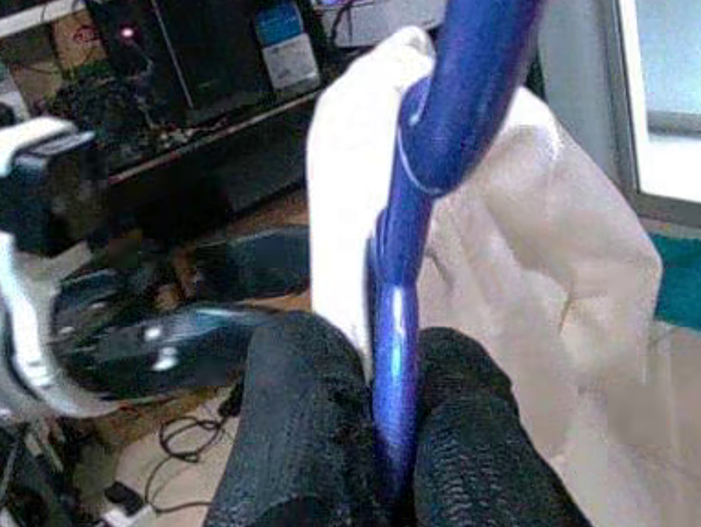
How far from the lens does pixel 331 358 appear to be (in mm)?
79

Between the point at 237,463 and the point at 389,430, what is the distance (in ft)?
0.050

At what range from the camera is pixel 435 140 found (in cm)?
6.9

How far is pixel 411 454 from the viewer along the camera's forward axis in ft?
0.233

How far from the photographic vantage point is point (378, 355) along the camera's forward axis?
75mm

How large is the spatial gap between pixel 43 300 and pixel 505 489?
275mm

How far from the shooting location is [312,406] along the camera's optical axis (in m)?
0.071

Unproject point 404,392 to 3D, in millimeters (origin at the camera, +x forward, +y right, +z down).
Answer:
(73, 5, 13)

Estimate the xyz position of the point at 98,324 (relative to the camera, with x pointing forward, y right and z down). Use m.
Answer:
(0.303, -0.106, 0.025)

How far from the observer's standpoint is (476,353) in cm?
8.4

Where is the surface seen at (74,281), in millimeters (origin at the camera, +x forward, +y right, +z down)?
(309, -119, 8)

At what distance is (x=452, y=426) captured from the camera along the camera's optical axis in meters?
0.070

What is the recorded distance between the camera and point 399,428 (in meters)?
0.072

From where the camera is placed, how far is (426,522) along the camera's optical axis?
0.208 feet

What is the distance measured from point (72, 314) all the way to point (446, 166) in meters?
0.266
